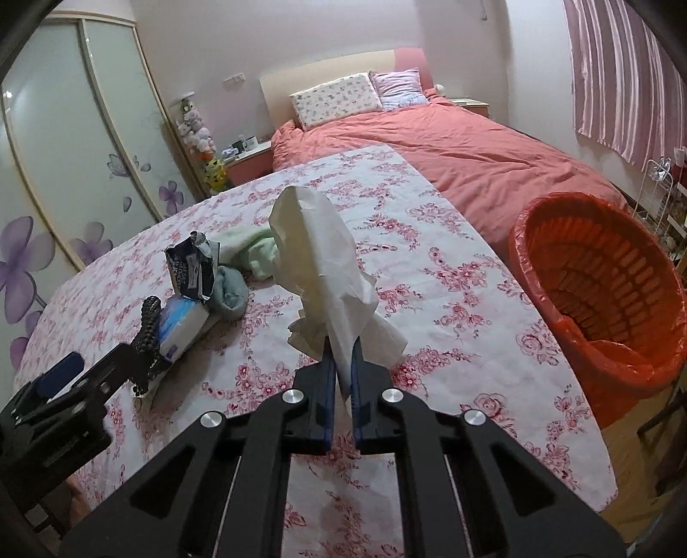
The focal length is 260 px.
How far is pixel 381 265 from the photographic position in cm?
22.5

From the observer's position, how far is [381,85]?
1719 millimetres

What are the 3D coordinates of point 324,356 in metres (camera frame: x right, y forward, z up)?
(-0.007, 0.094, -0.028)

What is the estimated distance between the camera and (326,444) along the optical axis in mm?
63

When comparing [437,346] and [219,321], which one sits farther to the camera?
[219,321]

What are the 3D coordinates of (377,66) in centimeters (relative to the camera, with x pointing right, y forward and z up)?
(28.3, 167.6, 178.4)

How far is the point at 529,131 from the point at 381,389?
321.7 centimetres

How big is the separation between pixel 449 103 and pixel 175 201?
2263 millimetres

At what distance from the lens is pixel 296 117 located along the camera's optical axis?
1842mm

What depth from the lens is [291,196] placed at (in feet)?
0.378

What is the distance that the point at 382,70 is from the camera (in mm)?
1697

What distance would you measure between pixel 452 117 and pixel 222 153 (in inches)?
69.38

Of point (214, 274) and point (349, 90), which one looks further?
point (349, 90)

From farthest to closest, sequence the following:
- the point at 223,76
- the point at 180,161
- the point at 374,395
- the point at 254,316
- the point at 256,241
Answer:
the point at 180,161, the point at 223,76, the point at 256,241, the point at 254,316, the point at 374,395

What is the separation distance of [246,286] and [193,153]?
2.218 meters

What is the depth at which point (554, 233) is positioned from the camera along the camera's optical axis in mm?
282

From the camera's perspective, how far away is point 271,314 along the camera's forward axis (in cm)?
21.3

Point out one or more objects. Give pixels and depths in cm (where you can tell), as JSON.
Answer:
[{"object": "red cover", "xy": [451, 146], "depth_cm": 105.9}, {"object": "flowered tablecloth", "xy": [430, 301], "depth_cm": 18.8}, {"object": "orange basket", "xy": [601, 292]}, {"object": "crumpled white tissue", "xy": [326, 266], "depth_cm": 10.2}, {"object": "green cloth", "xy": [253, 251], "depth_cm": 24.5}]
